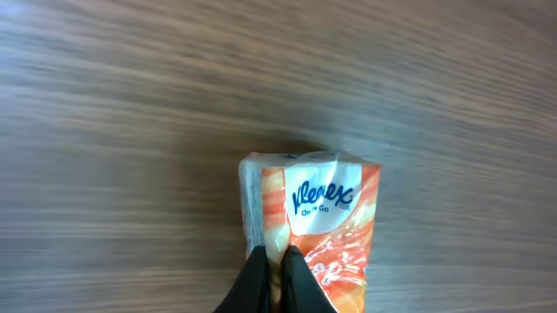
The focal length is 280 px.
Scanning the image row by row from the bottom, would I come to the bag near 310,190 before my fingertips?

No.

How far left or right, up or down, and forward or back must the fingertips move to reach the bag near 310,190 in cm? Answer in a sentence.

Relative to the gripper's fingertips, the bag near 310,190 is positioned 1.1 cm to the right, 2.3 cm up and 0.6 cm forward.

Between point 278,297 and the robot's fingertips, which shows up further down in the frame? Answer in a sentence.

In the frame, point 278,297 appears further down.

